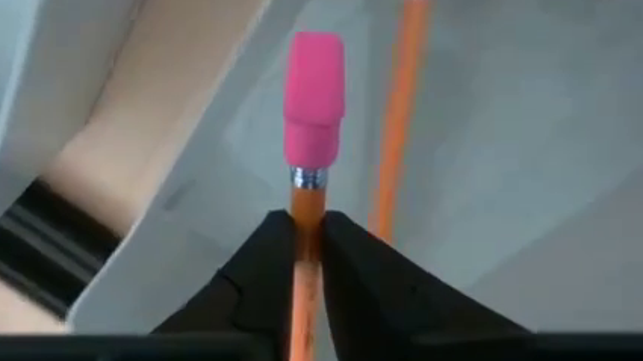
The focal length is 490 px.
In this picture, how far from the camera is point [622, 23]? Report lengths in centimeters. 15.4 centimeters
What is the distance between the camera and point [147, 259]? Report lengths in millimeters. 179 millimeters
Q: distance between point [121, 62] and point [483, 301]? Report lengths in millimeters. 188 millimeters
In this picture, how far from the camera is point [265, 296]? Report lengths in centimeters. 6.8 centimeters
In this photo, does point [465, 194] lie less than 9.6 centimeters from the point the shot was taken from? nope
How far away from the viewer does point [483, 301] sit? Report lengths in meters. 0.228 meters
